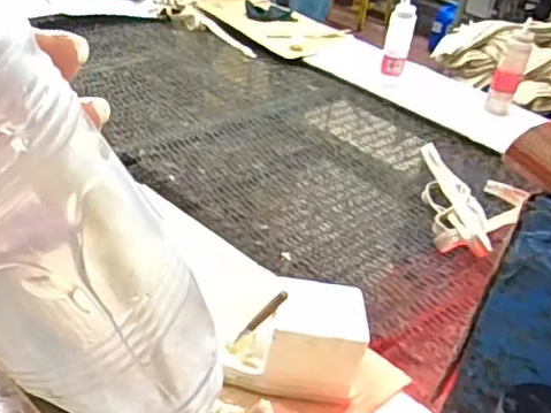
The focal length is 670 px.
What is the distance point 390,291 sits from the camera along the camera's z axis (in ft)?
3.515

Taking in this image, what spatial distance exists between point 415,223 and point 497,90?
576 millimetres

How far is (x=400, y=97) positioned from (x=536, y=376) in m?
1.133

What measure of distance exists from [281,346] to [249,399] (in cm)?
8.5

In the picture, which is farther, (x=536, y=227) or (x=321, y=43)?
(x=321, y=43)

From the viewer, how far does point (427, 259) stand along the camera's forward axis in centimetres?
115.2

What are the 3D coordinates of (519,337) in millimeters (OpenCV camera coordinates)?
(219, 119, 623)

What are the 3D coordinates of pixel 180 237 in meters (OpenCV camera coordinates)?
(-0.137, 0.045, 0.949)

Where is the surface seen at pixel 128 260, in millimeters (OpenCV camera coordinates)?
(-35, 13, 154)

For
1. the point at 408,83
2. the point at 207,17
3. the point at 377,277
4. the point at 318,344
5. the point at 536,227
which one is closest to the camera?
the point at 536,227

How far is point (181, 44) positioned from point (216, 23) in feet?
0.468

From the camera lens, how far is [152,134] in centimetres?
137.6

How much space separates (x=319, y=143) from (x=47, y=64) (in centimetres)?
137.3

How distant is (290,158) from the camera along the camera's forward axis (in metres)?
1.419

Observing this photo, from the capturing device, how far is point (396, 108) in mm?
1693

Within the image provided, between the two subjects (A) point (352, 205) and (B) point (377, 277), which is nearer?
(B) point (377, 277)

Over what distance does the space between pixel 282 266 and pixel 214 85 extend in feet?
2.391

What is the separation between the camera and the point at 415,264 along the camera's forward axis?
1.137 metres

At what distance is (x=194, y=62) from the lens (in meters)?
1.790

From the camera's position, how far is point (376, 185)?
137.5 centimetres

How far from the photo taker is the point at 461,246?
3.762 ft

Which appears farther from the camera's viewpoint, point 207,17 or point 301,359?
point 207,17

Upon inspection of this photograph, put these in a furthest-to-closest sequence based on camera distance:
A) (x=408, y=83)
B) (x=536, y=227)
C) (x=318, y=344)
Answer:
(x=408, y=83)
(x=318, y=344)
(x=536, y=227)
